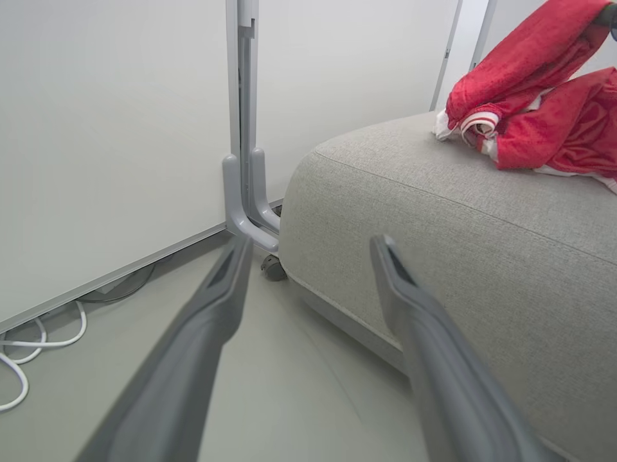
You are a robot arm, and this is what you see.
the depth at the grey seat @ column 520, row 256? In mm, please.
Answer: 299 millimetres
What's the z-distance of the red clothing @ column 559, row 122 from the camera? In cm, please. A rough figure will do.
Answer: 33 centimetres
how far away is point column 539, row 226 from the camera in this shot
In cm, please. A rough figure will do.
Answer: 30 centimetres
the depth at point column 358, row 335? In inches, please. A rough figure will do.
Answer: 20 inches
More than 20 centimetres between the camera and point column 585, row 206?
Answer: Yes
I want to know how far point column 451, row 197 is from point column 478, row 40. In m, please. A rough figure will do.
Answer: 1.27 metres
